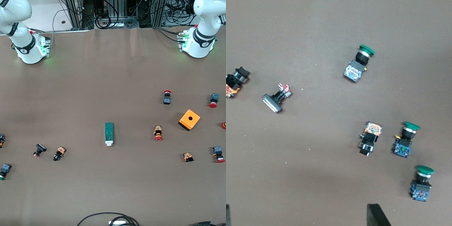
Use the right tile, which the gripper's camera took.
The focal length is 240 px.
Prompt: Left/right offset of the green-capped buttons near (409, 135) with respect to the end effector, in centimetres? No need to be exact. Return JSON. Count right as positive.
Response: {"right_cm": 23}

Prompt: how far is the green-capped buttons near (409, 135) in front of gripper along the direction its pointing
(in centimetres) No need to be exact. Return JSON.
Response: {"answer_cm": 37}

